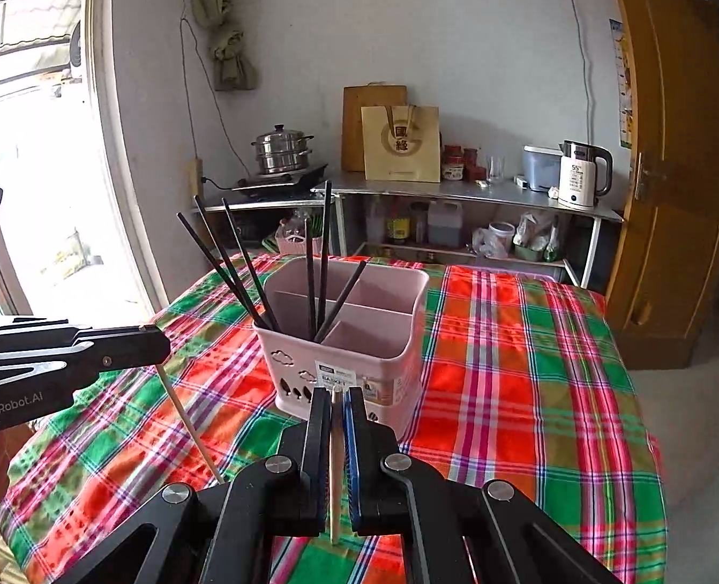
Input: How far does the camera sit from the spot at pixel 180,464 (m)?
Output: 0.267 meters
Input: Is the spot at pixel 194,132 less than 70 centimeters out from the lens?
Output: no
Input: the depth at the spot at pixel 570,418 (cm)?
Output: 28.8 centimeters
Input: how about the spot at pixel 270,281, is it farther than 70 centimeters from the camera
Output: no
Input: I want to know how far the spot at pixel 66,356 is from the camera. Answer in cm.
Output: 9.7 centimeters
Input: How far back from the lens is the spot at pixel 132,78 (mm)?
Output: 909 millimeters
